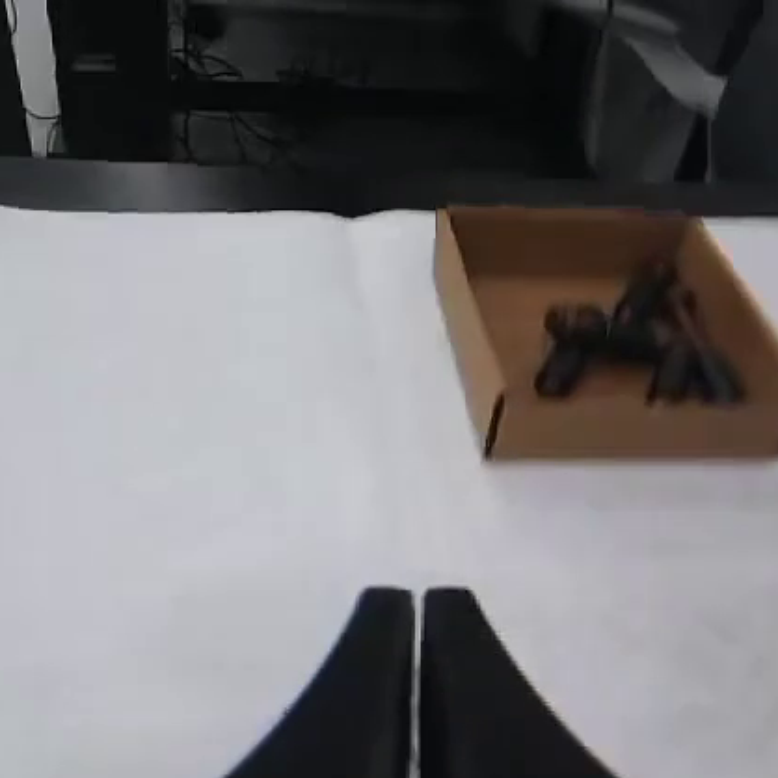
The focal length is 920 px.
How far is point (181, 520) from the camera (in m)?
0.371
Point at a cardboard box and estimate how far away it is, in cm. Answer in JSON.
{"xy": [648, 429], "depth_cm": 40.7}
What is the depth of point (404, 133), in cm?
219.8
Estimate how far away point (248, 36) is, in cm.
236.8
